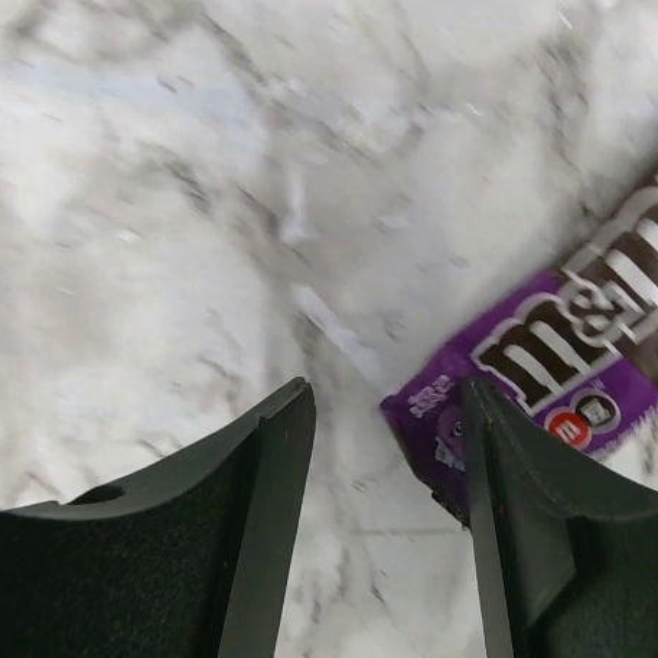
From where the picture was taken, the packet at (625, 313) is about 13.1 cm away.
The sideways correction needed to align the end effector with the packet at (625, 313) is 5.6 cm to the right.
